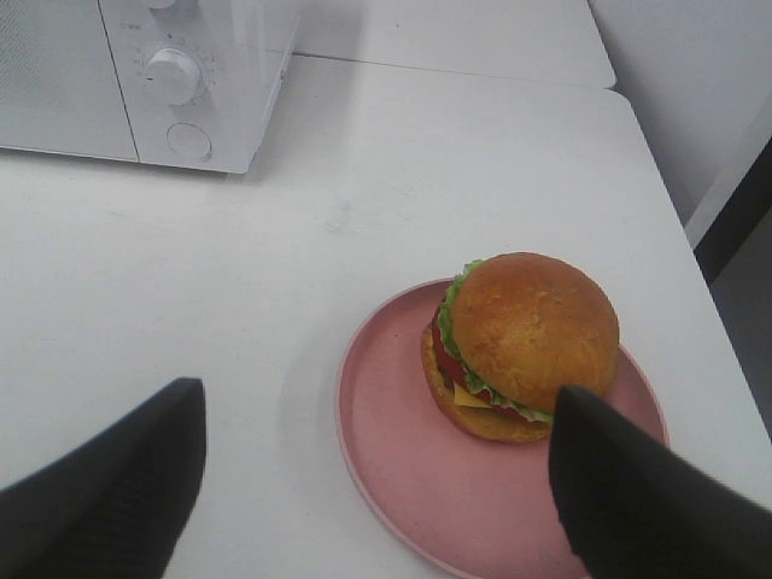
Operator: Where do I need to move, side to side and up and down, to be pointing at the round pink plate at pixel (398, 484)? Give it in cm. No need to be exact.
Robot: Slide 1 cm to the right and 17 cm down.
Operator: how much distance between gripper fingers and the burger at pixel (525, 344)
Give it in cm. No need to be exact.
Robot: Distance is 22 cm.
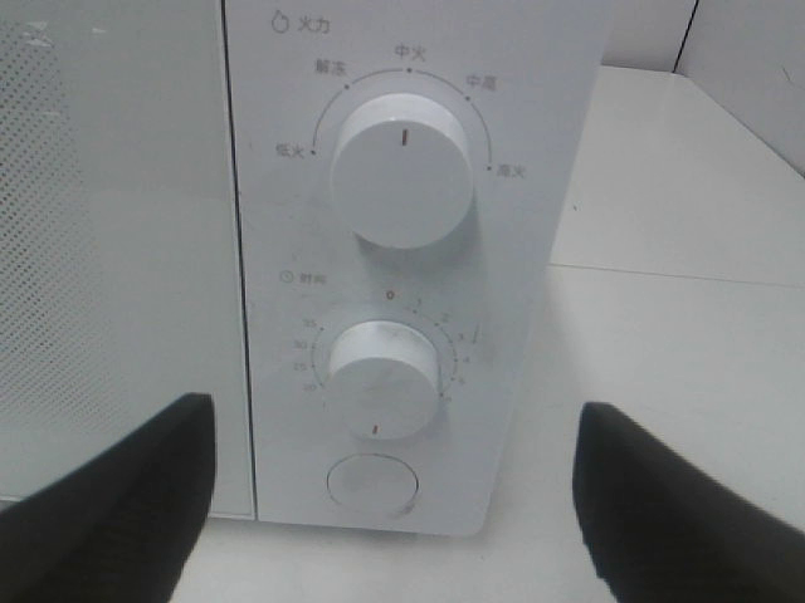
Operator: how much distance between gripper fingers and the timer dial at pixel (384, 368)
Give it in cm. No need to be exact.
Robot: Distance is 7 cm.
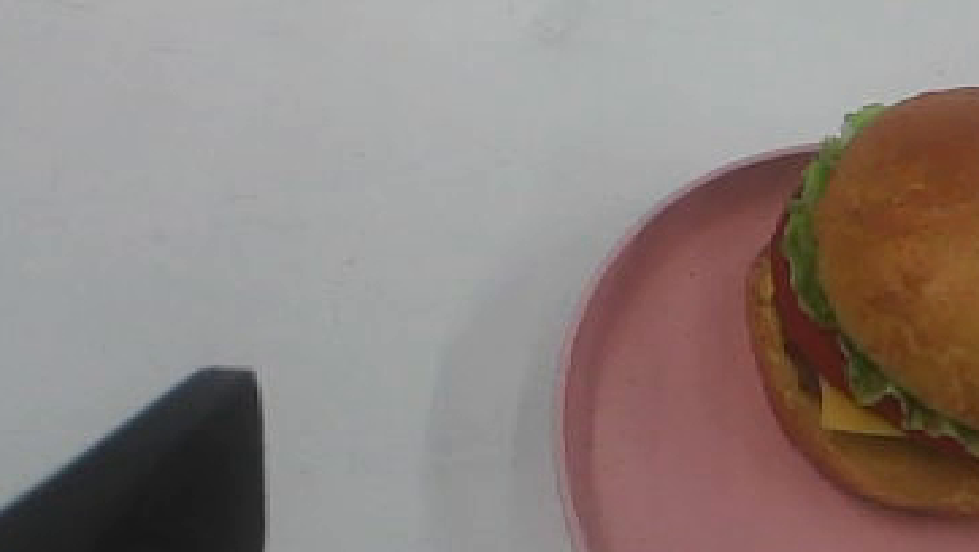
Operator: how much distance between gripper fingers and the burger at pixel (972, 293)
Give it in cm. No need to be exact.
Robot: Distance is 22 cm.
